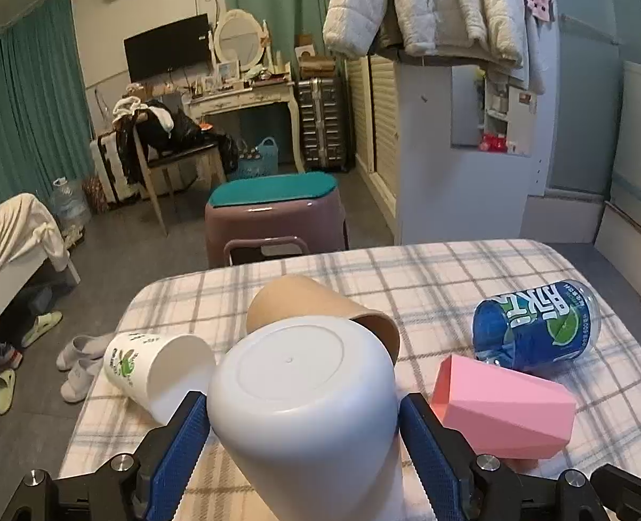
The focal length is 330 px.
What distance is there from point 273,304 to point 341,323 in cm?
11.4

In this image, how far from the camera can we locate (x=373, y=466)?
92mm

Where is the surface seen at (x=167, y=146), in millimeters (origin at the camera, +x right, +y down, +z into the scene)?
(-807, -642, 1568)

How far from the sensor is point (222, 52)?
2.09 meters

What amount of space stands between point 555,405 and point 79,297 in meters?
1.79

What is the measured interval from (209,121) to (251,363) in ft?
8.20

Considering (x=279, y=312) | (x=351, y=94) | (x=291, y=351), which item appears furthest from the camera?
(x=351, y=94)

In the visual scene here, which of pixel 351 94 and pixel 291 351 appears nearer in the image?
pixel 291 351

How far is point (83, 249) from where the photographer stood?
180.4 cm

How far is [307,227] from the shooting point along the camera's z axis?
2.340 ft

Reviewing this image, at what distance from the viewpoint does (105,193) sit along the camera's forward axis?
2307mm

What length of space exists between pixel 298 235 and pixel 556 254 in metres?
0.51

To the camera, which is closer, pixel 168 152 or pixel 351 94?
pixel 168 152

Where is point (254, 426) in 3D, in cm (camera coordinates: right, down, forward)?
(-1.9, 4.7, 8.3)

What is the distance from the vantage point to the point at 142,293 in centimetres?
37.9

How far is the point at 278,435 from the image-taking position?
80mm

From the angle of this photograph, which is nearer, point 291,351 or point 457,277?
point 291,351

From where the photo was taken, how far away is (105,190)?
90.23 inches

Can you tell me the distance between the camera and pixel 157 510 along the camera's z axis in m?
0.05

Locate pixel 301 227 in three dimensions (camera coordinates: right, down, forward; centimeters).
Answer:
(-4.2, -7.2, 70.9)

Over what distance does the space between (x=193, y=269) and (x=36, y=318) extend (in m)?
0.88

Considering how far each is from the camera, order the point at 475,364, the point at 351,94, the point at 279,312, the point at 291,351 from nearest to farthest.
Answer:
the point at 291,351
the point at 475,364
the point at 279,312
the point at 351,94

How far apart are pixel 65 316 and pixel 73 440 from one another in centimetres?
139.7
